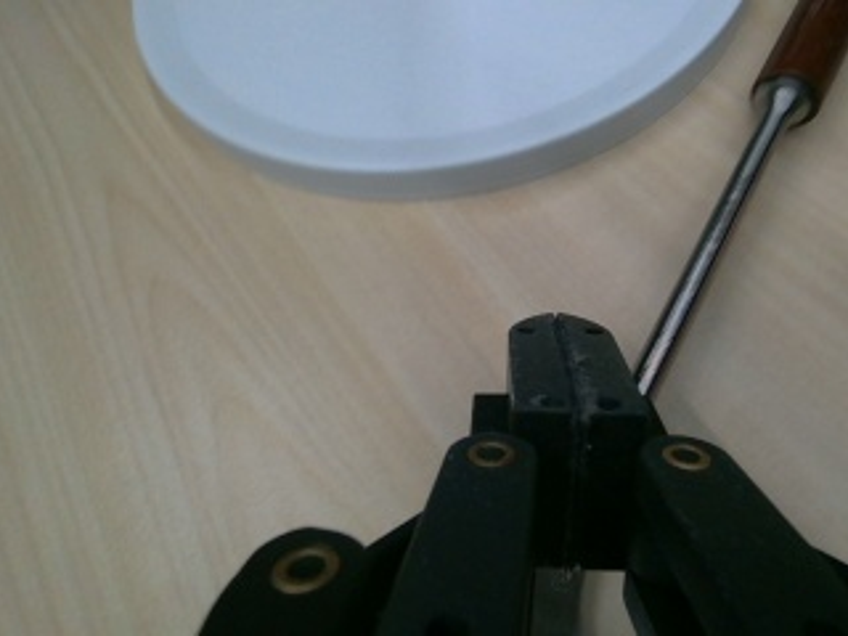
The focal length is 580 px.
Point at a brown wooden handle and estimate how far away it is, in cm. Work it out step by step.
Location: (809, 62)
Edges: (782, 34), (839, 62)
Span in pixels = √((839 - 782)² + (62 - 34)²) = 64 px
Physical span ≈ 1.6 cm
Distance = focal length × physical span / span in pixels = 580 × 1.6 / 64 = 14.5 cm
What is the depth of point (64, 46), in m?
0.205
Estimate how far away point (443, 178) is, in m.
0.153
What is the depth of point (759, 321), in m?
0.135
